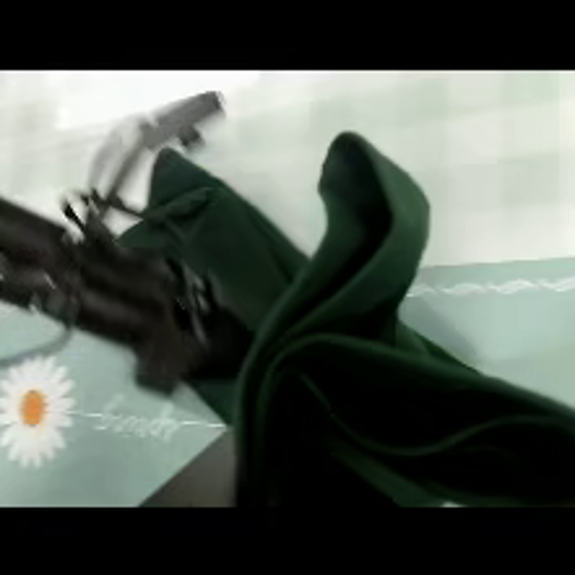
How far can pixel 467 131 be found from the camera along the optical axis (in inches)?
18.80

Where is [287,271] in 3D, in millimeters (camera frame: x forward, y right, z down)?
(492, 0, -13)

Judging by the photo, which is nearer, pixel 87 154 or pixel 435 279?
pixel 435 279

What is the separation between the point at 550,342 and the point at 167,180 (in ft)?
1.169

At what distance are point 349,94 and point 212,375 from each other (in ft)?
0.877

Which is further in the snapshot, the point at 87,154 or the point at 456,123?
the point at 87,154

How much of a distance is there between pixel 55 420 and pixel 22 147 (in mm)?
334

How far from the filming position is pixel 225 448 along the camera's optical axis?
162mm

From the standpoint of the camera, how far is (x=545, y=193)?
0.443 metres

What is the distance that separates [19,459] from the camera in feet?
2.006

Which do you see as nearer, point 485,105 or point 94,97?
point 485,105

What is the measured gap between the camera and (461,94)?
0.485 metres

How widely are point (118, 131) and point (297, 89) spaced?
21.2cm

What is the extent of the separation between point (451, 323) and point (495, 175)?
115 mm

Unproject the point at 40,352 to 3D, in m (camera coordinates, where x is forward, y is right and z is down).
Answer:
(0.631, -0.268, 0.070)

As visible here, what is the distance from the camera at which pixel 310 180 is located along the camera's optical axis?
526 mm

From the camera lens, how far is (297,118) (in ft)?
1.787

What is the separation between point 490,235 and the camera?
0.453 metres

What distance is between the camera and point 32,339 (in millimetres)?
640

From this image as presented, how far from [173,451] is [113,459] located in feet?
0.237

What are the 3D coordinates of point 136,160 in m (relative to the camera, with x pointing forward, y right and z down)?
(0.612, -0.155, -0.131)
